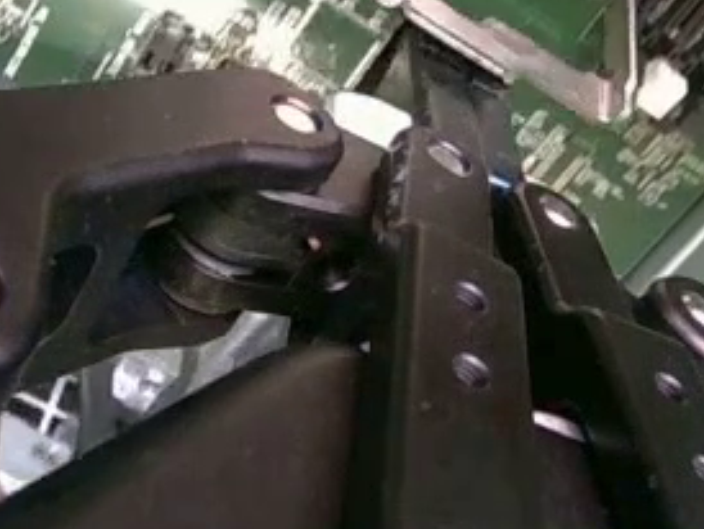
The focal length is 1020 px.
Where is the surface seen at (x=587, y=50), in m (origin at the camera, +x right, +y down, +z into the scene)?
(0.050, -0.045, 0.211)

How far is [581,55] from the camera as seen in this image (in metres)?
0.211

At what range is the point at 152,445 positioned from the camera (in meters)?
0.075

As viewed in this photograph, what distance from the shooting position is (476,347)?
9.0 centimetres

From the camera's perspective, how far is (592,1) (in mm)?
205

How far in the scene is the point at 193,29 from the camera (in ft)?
0.681

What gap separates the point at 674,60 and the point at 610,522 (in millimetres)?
133

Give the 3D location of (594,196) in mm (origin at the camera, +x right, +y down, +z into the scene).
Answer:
(55, -16, 230)

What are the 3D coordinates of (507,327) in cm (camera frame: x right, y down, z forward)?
(1.5, 0.6, 9.6)

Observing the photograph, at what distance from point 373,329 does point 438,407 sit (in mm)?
15

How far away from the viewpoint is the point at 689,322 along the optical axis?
0.122m

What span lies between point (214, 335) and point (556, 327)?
0.123ft

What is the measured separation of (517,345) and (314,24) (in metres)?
0.128

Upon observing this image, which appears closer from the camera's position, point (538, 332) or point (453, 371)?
point (453, 371)

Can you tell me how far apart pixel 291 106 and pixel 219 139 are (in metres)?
0.017

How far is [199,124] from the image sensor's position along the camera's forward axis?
0.106 meters

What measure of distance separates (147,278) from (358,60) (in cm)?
11.1

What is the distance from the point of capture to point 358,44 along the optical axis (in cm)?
21.0

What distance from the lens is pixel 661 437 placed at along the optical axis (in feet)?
0.299
